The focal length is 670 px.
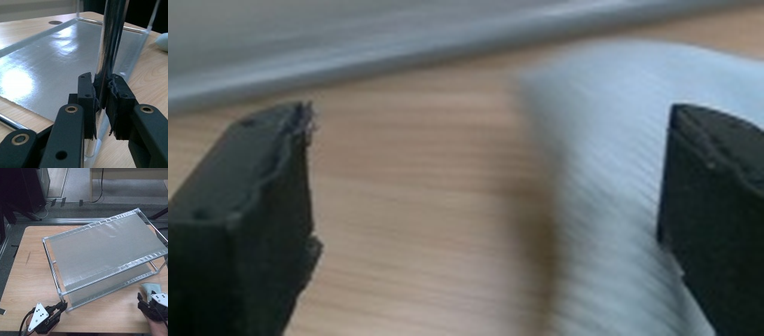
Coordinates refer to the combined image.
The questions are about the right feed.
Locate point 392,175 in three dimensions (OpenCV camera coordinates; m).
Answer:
(-0.019, 0.002, 0.172)

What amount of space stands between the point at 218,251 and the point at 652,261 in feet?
0.224

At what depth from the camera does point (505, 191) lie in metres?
0.172

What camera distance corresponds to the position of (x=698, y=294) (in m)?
0.091

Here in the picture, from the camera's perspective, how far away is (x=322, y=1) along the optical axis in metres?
0.207

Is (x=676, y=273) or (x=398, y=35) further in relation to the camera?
(x=398, y=35)

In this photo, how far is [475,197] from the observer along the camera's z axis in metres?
0.170

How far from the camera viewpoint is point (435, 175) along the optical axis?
173mm

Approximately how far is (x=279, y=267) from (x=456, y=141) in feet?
0.333

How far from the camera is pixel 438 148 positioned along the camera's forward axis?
17.8 cm

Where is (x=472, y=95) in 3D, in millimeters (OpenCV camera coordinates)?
(2, -21, 189)

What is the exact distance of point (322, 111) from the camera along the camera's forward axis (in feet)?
0.598

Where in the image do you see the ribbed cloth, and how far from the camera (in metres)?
(618, 148), 0.133 metres

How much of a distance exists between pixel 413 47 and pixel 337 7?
3.0cm

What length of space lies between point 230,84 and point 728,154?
0.142m

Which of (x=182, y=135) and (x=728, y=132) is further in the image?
(x=182, y=135)

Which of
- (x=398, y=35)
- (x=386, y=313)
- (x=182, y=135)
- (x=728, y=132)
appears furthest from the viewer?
(x=398, y=35)

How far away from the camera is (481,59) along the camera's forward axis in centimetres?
19.7
